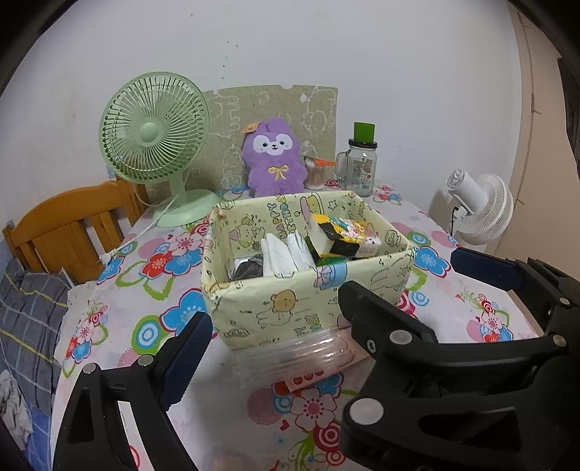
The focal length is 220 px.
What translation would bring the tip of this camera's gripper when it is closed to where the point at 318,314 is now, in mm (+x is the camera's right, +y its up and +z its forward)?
(24, -21, 66)

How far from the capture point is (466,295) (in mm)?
256

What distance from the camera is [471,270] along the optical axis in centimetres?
11.7

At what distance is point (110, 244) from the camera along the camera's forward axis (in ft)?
1.83

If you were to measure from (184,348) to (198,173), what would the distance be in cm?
57.7

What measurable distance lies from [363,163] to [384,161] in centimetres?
21.4

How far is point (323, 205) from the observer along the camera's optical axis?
0.30 meters

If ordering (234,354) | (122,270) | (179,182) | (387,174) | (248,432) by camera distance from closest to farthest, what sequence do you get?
(248,432) → (234,354) → (122,270) → (179,182) → (387,174)

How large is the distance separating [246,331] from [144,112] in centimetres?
37.3

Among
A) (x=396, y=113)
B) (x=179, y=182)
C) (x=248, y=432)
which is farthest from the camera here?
(x=396, y=113)

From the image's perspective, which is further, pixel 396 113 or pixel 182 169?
pixel 396 113

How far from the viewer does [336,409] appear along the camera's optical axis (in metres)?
0.16

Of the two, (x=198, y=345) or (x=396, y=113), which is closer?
(x=198, y=345)

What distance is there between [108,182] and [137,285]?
0.41 m

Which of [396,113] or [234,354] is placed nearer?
[234,354]

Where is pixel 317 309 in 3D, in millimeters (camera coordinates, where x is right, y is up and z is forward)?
(22, -49, 191)

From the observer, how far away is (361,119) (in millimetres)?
540

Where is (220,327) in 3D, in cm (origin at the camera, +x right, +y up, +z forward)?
(-6.2, -6.5, 18.0)

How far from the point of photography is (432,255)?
1.112 ft

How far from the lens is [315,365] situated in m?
0.19

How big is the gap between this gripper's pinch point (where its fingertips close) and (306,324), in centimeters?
8.1

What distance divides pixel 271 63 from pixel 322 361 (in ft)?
2.06

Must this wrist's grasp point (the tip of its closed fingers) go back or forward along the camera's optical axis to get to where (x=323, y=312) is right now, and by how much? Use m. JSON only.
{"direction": "forward", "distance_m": 0.067}

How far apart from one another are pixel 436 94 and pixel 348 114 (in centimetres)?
37.2

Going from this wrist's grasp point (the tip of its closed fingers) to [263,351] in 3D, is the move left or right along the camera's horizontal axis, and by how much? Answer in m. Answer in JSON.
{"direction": "left", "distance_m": 0.029}

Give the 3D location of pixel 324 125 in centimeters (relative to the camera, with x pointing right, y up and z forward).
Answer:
(8.8, 35.1, 53.9)

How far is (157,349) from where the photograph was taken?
0.677 ft
